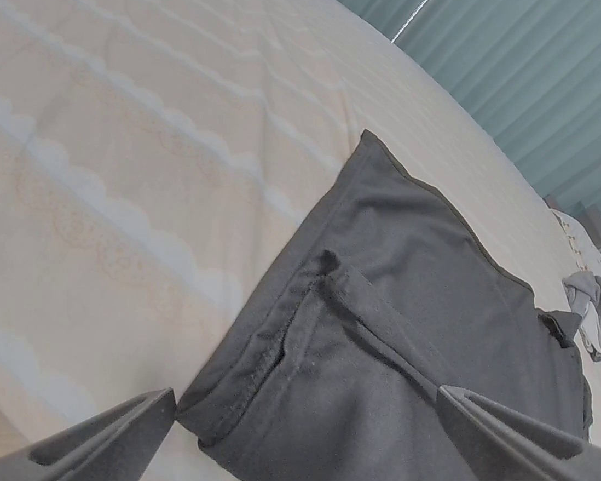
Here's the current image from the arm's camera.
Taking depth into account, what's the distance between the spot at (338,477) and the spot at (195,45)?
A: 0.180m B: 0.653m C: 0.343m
C: 0.343m
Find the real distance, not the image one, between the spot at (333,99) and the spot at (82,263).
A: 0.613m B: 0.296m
B: 0.296m
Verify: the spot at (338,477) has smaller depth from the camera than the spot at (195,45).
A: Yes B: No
A: Yes
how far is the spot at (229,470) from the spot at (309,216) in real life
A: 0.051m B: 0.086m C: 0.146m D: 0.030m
C: 0.146m
